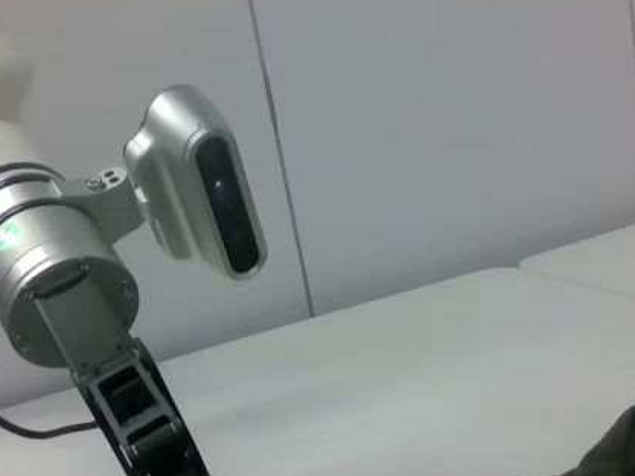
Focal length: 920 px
1. Depth estimate for the surface at 84,136, please. Round it.
0.85 m
2. What's the 3D distance the surface at 277,137 to the surface at 547,107? Round it.
0.30 m
3. Guess how far the surface at 485,339 is from the lens. Round it.
0.74 m
4. How distant is the surface at 433,52 from the surface at 378,450? Round it.
0.50 m
5. farther from camera: the surface at 277,137 or the surface at 378,450?
the surface at 277,137
